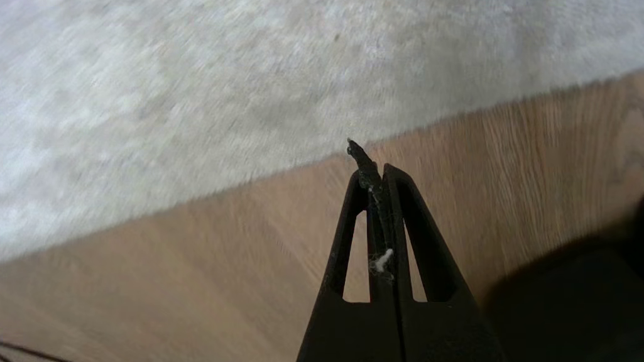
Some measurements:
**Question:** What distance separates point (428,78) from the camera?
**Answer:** 35.3 cm

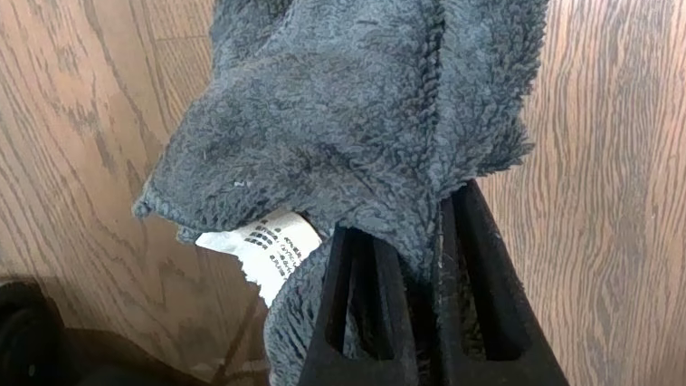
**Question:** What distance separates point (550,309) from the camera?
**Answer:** 48.0 cm

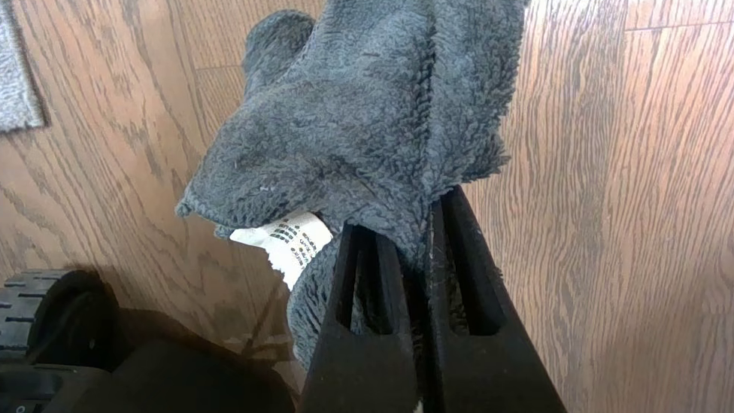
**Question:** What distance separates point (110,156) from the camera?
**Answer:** 44.7 cm

